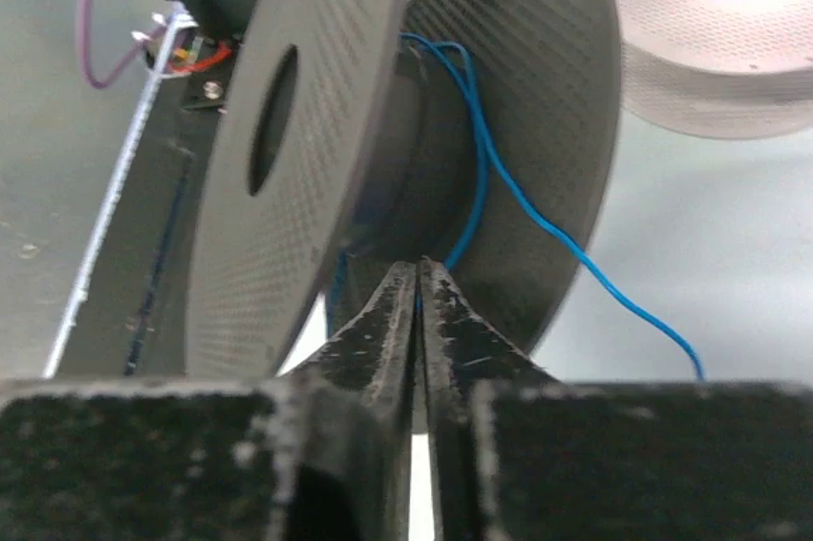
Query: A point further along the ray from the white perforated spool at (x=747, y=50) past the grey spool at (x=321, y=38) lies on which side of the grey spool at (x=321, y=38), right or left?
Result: Left
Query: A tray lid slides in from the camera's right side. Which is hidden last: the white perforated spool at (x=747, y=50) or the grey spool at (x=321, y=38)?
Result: The grey spool
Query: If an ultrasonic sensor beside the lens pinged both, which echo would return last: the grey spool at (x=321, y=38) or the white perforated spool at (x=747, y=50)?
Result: The white perforated spool
